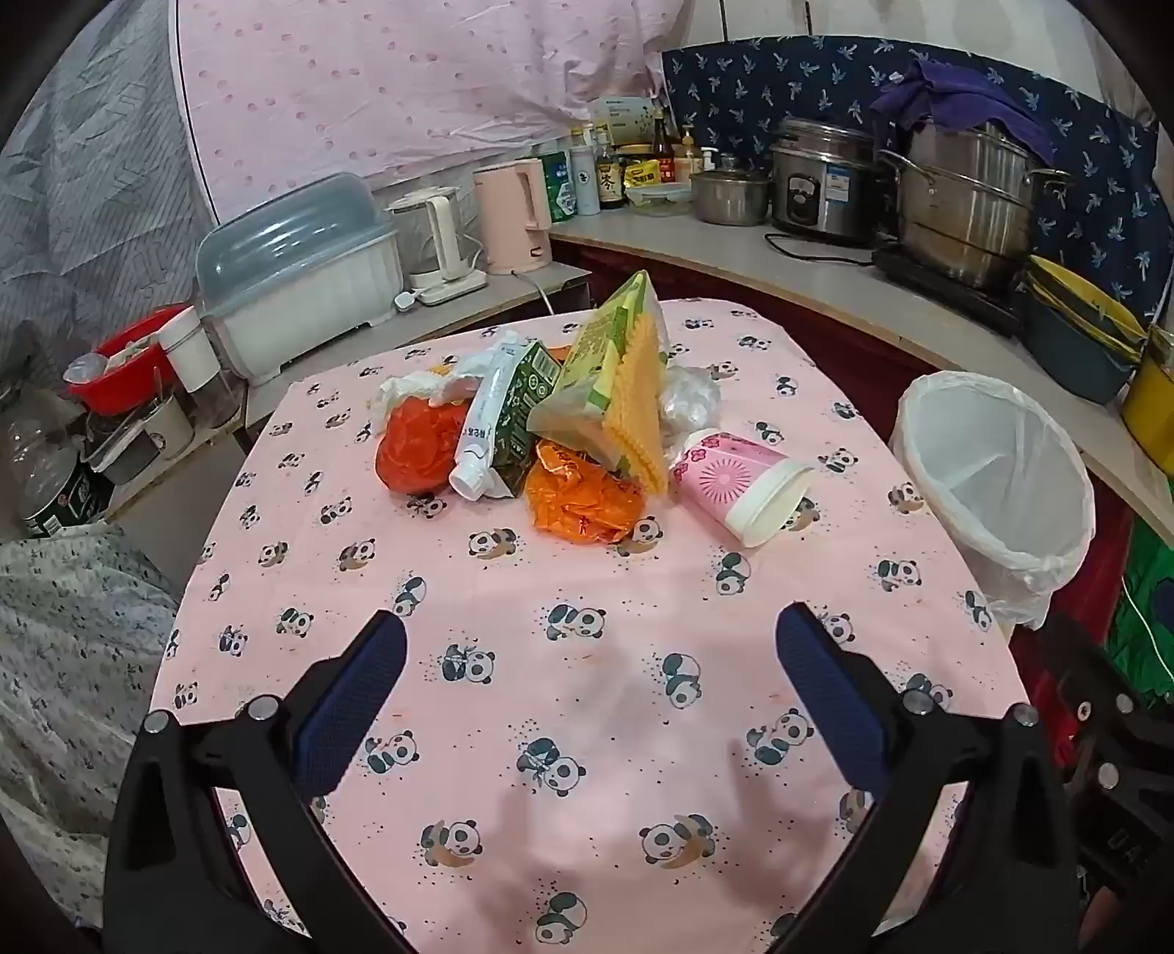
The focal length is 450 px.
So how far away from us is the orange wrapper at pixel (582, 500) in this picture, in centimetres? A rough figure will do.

31 cm

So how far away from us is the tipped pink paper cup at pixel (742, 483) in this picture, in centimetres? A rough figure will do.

28 cm

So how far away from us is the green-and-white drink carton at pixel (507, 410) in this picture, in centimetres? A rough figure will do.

33 cm

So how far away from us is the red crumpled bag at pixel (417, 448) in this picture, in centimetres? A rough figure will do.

31 cm

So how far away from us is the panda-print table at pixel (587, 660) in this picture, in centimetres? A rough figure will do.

25 cm

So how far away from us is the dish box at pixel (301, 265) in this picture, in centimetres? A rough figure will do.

59 cm

